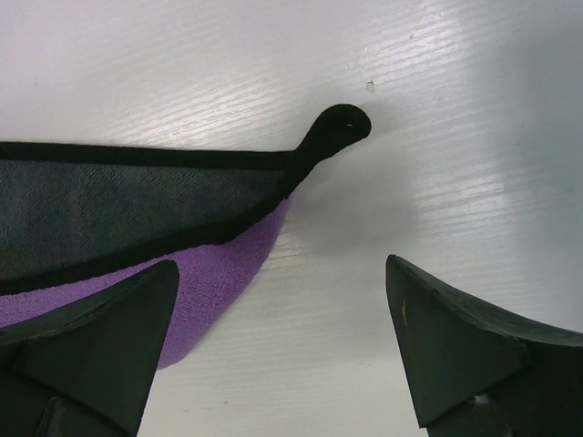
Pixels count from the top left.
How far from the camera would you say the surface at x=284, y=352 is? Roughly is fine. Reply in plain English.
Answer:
Close to 8 inches.
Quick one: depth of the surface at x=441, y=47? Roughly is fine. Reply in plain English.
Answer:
That's 6 inches.
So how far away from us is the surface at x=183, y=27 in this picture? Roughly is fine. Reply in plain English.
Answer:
Roughly 6 inches from the viewpoint.
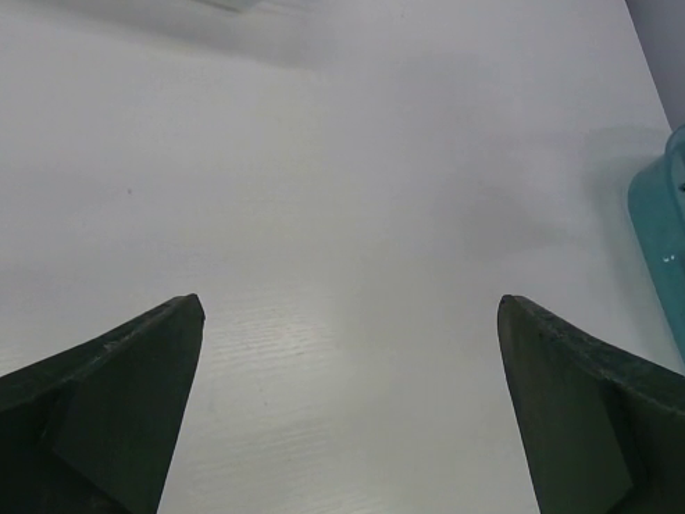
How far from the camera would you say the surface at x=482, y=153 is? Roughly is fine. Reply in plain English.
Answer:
Close to 19 inches.
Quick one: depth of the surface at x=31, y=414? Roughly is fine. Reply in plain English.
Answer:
That's 3 inches.
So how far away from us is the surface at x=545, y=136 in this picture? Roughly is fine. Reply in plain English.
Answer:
Roughly 22 inches from the viewpoint.
